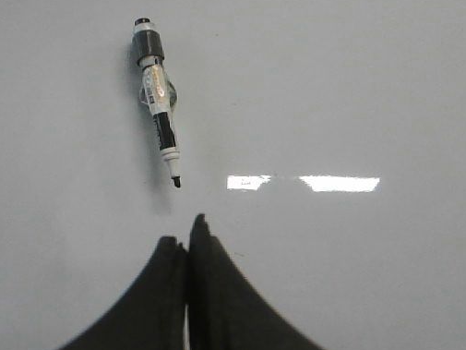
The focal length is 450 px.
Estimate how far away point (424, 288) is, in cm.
35.1
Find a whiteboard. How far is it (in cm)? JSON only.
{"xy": [375, 66], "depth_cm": 37.8}
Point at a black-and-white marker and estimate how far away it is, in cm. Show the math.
Location: (158, 98)
Edges: (135, 20), (178, 164)
Apparent span = √((178 - 135)² + (164 - 20)²) = 150 px
Physical span ≈ 12.3 cm
Distance = focal length · physical span / apparent span = 450 · 12.3 / 150 = 36.9 cm
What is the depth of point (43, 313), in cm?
35.8
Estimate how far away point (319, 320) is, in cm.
35.1
